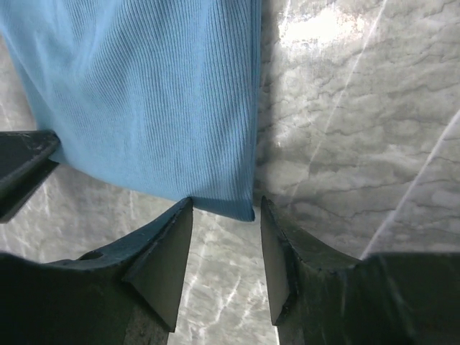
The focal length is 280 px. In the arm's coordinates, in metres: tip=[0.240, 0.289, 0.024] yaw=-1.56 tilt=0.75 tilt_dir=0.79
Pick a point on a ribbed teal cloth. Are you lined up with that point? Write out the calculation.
Ribbed teal cloth: at (144, 85)
Spot straight below the gripper: (225, 206)
Offset right in the image ≈ -0.040 m
Offset up in the image ≈ 0.060 m
Image right, in the arm's axes = (cos(yaw), sin(yaw)) = (cos(-1.56), sin(-1.56)) = (0.011, -1.000)
Image up, in the arm's axes = (-sin(yaw), cos(yaw)) = (1.000, 0.011)
Move = offset right * image right + offset up * image up = -0.040 * (0.011, -1.000) + 0.060 * (1.000, 0.011) = (0.060, 0.041) m
Goal = tip + move = (0.240, 0.289) + (0.060, 0.041) = (0.300, 0.330) m
Distance to move = sqrt(0.060^2 + 0.041^2) = 0.073 m
Lined up (within 0.02 m)? 0.073 >= 0.02, so no
